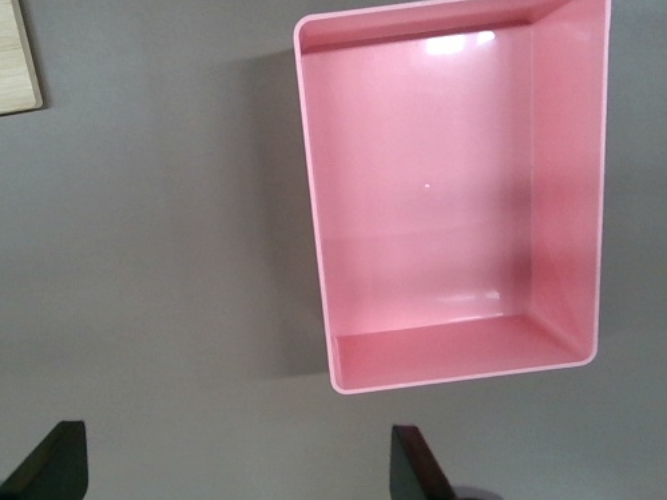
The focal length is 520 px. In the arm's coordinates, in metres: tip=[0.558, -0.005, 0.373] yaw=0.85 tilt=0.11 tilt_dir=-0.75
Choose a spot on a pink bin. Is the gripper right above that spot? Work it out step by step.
Pink bin: pixel (448, 364)
Where the gripper would land: (263, 221)
Gap right in the image ≈ 0.174 m
Gap up in the image ≈ -0.129 m
Image right, in the arm's axes = (cos(yaw), sin(yaw)) = (cos(0.85), sin(0.85)) = (0.660, 0.751)
Image up, in the arm's axes = (-sin(yaw), cos(yaw)) = (-0.751, 0.660)
Move = gap right × image right + gap up × image up = 0.174 × (0.660, 0.751) + (-0.129) × (-0.751, 0.660) = (0.212, 0.046) m
New position = tip + move = (0.558, -0.005) + (0.212, 0.046) = (0.770, 0.041) m
Length of the move = √(0.212² + 0.046²) = 0.217 m
Lined up (within 0.02 m)? 0.217 ≥ 0.02, so no
